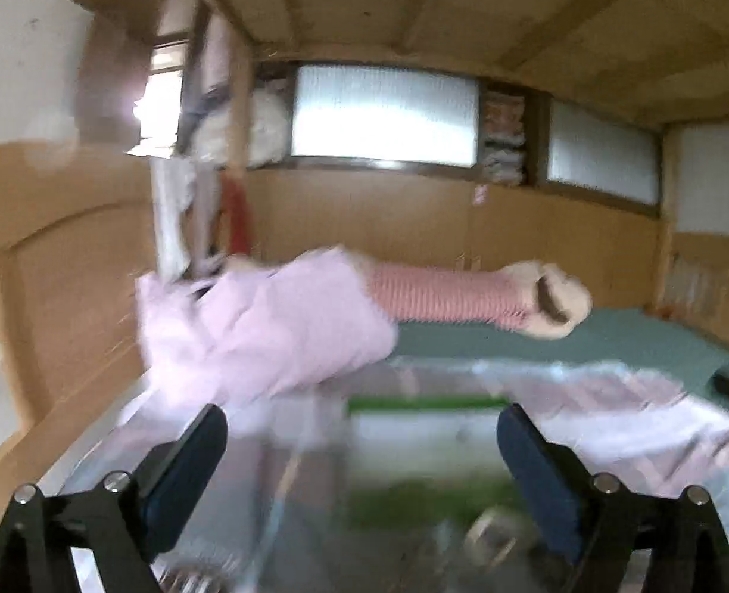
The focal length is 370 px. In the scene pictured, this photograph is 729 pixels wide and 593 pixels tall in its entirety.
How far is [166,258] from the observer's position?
702 millimetres

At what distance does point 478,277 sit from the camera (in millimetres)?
1197

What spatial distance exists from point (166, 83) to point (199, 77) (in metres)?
1.50

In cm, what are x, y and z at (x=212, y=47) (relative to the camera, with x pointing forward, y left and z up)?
(105.2, 56.5, 93.8)

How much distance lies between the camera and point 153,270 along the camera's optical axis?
2.193 ft

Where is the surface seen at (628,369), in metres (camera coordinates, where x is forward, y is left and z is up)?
(0.777, -0.706, -0.191)

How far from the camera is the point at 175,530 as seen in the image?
0.07 m

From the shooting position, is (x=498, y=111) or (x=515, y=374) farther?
(x=498, y=111)

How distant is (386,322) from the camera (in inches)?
33.05

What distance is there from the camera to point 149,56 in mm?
1938

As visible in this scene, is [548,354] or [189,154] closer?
[548,354]

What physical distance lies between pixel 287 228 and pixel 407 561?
116.2 cm

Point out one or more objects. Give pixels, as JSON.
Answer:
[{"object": "pale ring", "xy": [492, 534]}, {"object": "beaded bracelet", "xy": [197, 585]}]

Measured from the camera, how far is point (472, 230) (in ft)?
4.36

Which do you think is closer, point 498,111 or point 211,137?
point 211,137

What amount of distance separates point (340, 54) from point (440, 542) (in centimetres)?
138.5

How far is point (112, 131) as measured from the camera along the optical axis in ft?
5.81

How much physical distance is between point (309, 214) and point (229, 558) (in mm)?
1148
